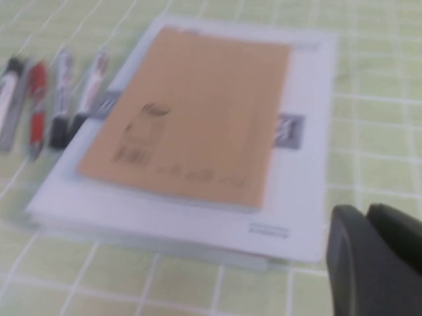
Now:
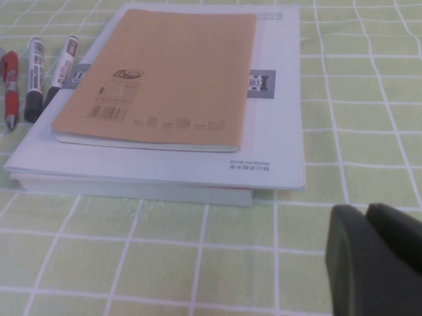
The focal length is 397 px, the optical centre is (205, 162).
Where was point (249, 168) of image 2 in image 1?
[268, 233]
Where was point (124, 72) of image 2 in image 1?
[152, 106]
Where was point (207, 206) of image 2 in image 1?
[222, 268]
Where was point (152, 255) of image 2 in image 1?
out of view
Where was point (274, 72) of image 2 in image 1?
[303, 118]
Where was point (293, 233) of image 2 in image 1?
[305, 308]
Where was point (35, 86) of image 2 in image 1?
[62, 109]
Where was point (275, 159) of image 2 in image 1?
[295, 226]
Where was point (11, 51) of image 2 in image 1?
[39, 63]
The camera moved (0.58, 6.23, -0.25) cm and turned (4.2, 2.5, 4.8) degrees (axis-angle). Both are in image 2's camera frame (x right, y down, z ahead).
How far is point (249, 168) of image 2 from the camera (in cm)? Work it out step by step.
In image 1: (268, 233)
Lens distortion: small
Corrected for the turn = (268, 233) rotated by (-4.2, -2.5, -4.8) degrees = (258, 258)
Parallax in y = 258 - 168 = 90 px
Pixels from centre = 258 - 162 = 96 px
Depth = (focal length * move down - pixels from centre * move ahead) / parallax = (397 * 6.23 - 96 * (-0.25)) / 90 = (2473.31 - (-24)) / 90 = 2497.31 / 90 = 27.7 cm
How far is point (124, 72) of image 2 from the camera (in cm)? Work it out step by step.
In image 1: (152, 106)
Lens distortion: small
Corrected for the turn = (152, 106) rotated by (-4.2, -2.5, -4.8) degrees = (131, 140)
Parallax in y = 140 - 72 = 68 px
Pixels from centre = 140 - 162 = -22 px
Depth = (focal length * move down - pixels from centre * move ahead) / parallax = (397 * 6.23 - (-22) * (-0.25)) / 68 = (2473.31 - 5.5) / 68 = 2467.81 / 68 = 36.3 cm
